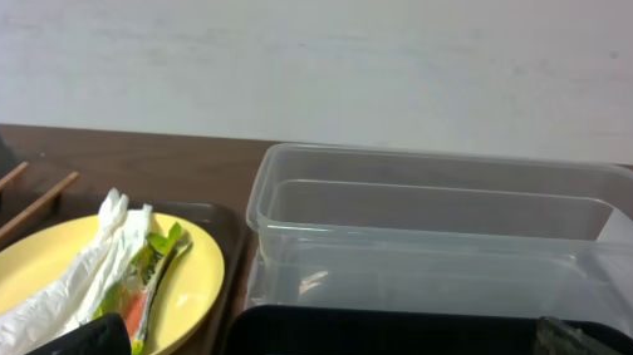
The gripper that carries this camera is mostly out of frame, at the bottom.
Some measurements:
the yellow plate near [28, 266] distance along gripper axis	20.7 centimetres
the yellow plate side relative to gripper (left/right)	left
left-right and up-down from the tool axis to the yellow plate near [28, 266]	left 24.5 centimetres, down 11.5 centimetres
